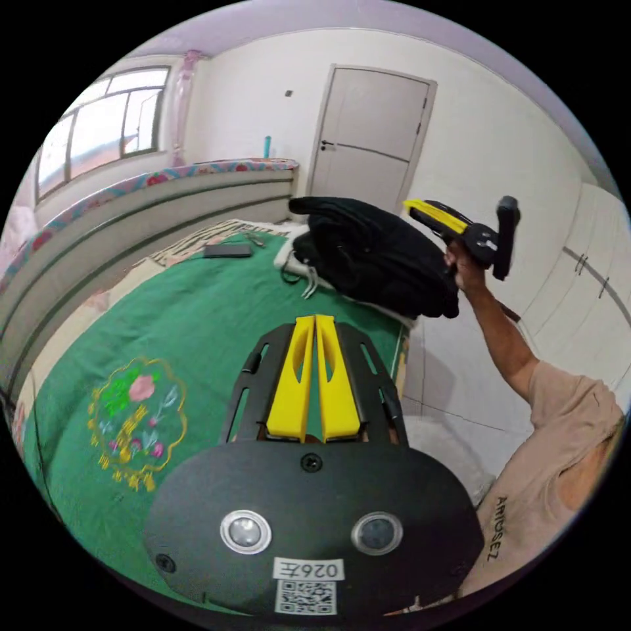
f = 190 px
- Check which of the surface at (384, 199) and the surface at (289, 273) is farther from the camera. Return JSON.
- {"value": "surface at (384, 199)"}
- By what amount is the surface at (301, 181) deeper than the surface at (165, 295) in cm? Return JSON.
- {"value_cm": 149.6}
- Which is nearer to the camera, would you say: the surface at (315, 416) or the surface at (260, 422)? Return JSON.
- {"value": "surface at (260, 422)"}
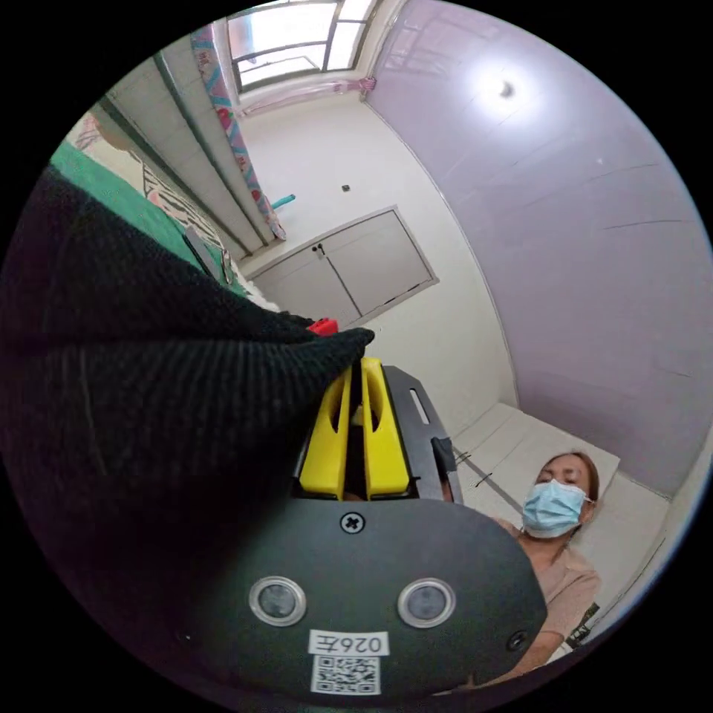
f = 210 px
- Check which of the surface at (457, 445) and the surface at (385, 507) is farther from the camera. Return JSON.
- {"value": "surface at (457, 445)"}
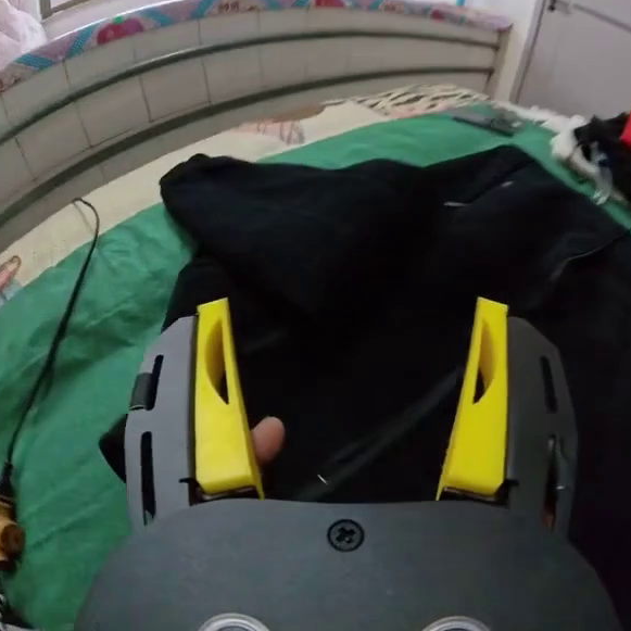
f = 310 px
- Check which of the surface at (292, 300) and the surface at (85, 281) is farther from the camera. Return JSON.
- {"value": "surface at (85, 281)"}
